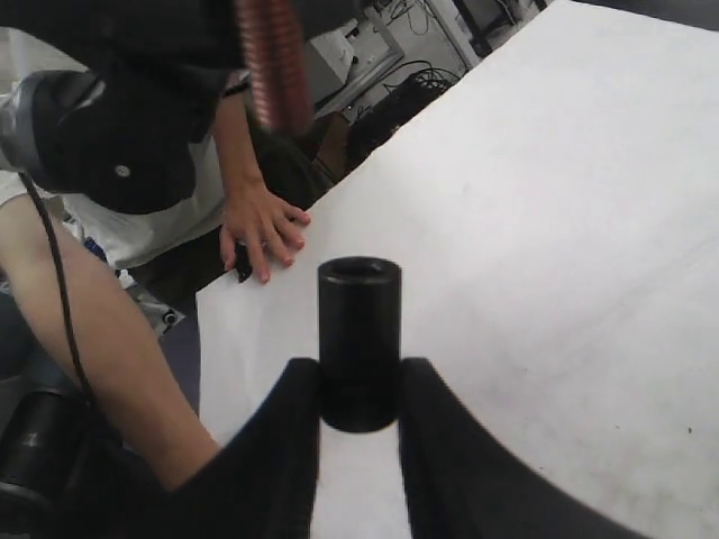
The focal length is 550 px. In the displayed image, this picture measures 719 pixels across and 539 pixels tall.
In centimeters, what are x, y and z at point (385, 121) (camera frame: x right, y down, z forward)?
(9.0, -45.6, 204.3)

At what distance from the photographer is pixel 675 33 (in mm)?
488

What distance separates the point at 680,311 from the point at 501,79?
0.38m

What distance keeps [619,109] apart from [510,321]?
0.21 meters

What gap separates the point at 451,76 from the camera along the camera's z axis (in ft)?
7.29

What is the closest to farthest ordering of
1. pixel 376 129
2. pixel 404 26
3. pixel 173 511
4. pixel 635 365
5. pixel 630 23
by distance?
1. pixel 173 511
2. pixel 635 365
3. pixel 630 23
4. pixel 376 129
5. pixel 404 26

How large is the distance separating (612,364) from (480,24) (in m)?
2.22

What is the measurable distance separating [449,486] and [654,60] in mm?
515

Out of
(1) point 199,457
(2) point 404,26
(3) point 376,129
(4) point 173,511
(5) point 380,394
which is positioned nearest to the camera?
(4) point 173,511

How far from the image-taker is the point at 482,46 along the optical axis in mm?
2072

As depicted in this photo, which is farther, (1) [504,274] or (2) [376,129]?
(2) [376,129]

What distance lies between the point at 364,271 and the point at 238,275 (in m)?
0.63

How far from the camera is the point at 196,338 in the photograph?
0.69 m

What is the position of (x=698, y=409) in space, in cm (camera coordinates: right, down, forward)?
(17.4, 8.5, 28.6)

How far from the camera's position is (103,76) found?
0.22 metres

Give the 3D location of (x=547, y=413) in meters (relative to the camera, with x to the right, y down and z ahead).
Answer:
(0.113, 0.103, 0.336)

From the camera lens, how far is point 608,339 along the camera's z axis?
0.34 meters

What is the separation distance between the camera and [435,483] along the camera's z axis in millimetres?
80

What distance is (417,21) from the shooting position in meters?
3.04

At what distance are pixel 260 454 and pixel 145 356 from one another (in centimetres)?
41.6

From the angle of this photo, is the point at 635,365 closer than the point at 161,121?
No

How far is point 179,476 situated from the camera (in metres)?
0.43

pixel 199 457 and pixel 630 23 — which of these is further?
pixel 630 23
